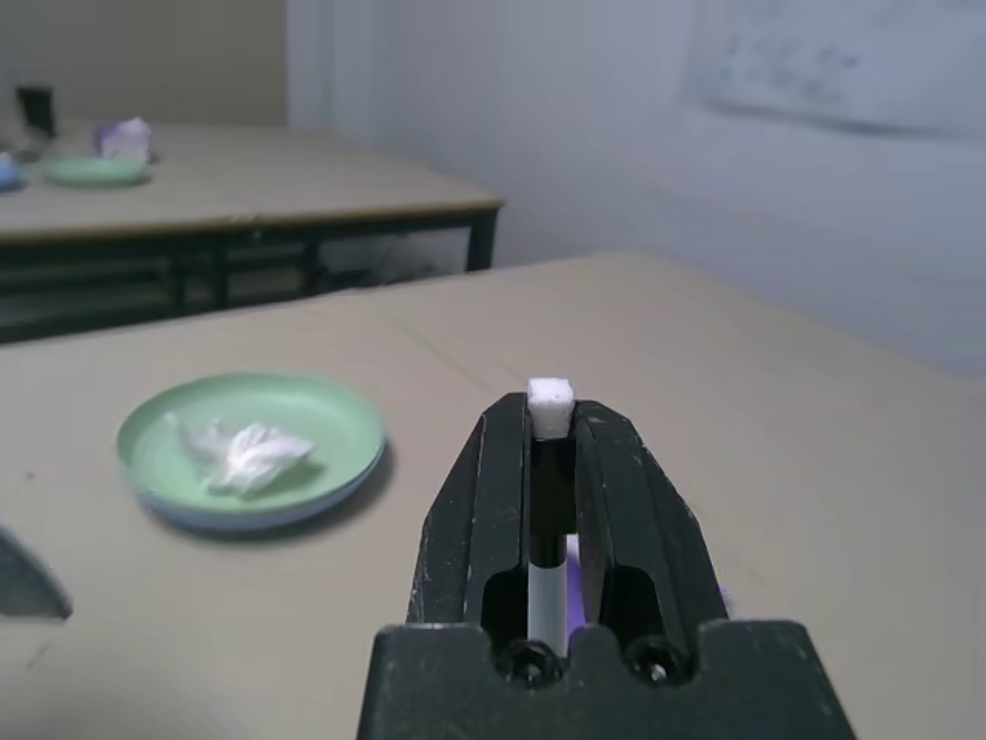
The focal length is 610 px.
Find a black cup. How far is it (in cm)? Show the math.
Pixel: (33, 96)
Opposite edges: (33, 86), (38, 130)
Span in pixels = sqrt((38 - 33)^2 + (130 - 86)^2) = 44 px
True span ≈ 9.2 cm
Depth = focal length * true span / span in pixels = 610 * 9.2 / 44 = 127.5 cm
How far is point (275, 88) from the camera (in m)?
2.349
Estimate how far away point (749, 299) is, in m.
1.016
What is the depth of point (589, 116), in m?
1.611
